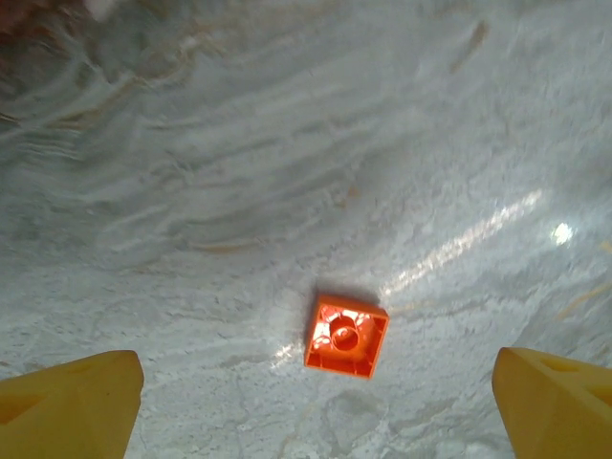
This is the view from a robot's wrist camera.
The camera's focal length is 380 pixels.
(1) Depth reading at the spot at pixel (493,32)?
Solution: 15 centimetres
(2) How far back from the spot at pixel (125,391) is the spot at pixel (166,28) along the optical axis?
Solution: 6 centimetres
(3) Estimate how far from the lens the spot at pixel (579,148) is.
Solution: 17 centimetres
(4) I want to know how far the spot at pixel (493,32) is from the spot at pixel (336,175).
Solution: 9 centimetres
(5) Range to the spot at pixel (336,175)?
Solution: 16 centimetres
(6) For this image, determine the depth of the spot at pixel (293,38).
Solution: 15 centimetres
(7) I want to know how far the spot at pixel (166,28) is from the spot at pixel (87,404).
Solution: 14 centimetres
